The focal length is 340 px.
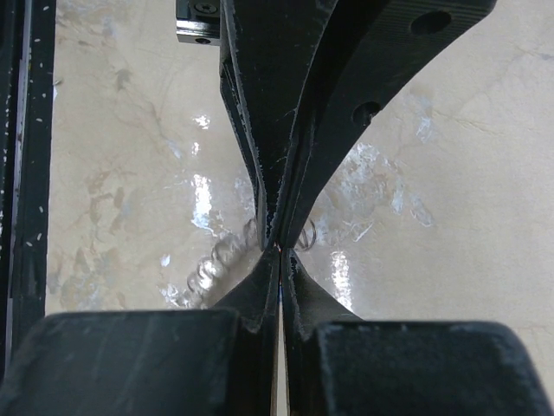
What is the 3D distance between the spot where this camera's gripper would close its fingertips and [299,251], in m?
0.137

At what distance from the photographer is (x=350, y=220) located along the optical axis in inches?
11.33

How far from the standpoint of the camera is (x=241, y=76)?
8.3 cm

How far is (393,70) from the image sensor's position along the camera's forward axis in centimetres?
8.3

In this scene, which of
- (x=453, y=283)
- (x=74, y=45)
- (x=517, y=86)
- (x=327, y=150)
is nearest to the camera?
(x=327, y=150)

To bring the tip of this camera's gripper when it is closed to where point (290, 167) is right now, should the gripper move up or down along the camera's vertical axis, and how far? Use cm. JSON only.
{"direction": "up", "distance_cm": 3.3}

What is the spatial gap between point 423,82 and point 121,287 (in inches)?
12.70

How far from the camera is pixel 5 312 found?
11.52 inches

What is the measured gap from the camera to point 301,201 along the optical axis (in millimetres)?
130

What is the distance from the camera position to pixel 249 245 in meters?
0.289

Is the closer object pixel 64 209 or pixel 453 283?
pixel 453 283

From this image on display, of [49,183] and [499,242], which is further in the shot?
[49,183]

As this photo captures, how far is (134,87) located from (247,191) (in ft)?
0.500

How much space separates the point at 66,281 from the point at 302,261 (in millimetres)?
206

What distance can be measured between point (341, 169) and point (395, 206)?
55 mm

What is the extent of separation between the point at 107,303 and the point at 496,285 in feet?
1.053

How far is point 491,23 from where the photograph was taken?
0.316 metres

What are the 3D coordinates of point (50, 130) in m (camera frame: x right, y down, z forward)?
(-0.225, -0.080, 0.325)

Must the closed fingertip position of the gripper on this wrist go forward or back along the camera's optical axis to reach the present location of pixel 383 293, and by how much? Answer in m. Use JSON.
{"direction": "forward", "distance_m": 0.126}

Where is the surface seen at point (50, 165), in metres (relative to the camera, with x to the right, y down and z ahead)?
(-0.220, -0.045, 0.317)

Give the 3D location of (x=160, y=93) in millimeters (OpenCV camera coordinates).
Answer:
(-117, -114, 322)

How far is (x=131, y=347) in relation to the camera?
32mm

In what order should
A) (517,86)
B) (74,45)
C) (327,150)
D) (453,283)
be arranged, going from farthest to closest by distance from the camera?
(74,45) → (517,86) → (453,283) → (327,150)

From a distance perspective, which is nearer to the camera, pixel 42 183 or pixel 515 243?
pixel 515 243

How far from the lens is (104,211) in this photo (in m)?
0.303

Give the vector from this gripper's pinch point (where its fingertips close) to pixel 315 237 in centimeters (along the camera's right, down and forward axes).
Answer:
(2.8, 0.2, 13.7)

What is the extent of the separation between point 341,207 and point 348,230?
0.066 feet
